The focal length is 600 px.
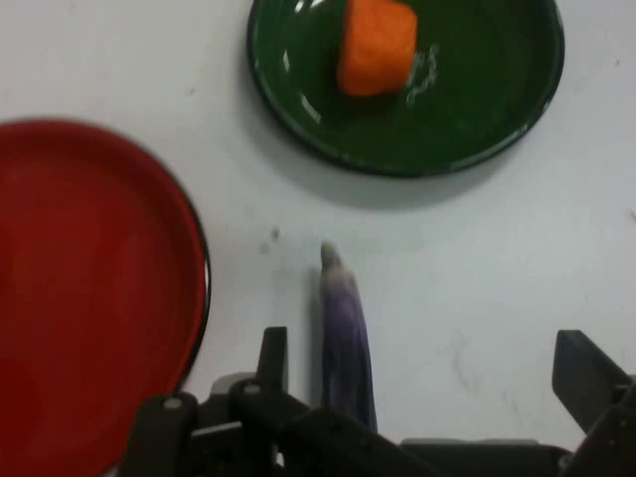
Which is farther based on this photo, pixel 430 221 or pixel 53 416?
pixel 430 221

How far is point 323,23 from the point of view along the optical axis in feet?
1.529

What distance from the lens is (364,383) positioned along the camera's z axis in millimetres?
348

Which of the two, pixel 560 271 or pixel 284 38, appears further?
pixel 284 38

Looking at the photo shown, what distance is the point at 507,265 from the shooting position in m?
0.401

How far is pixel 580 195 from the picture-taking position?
417 mm

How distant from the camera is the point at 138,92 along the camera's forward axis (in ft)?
1.493

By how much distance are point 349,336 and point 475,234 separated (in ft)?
0.395

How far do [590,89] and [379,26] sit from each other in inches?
6.63

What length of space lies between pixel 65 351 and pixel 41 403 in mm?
34

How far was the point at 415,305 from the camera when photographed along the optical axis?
39.4 cm

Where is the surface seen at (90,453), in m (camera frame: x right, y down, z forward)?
(-0.135, 0.128, 0.359)

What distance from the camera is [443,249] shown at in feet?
1.333

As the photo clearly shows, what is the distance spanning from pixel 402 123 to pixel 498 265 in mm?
122

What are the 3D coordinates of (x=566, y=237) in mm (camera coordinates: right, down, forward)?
(167, -1, 407)

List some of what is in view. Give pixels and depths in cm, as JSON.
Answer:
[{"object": "orange block", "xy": [377, 45], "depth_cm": 39.9}, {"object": "green plate", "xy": [477, 119], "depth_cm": 43.4}, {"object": "eggplant", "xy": [347, 339], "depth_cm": 35.5}, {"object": "red plate", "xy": [90, 299], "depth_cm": 39.6}]

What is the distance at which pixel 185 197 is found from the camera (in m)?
0.390

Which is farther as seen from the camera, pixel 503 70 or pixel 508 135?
pixel 503 70
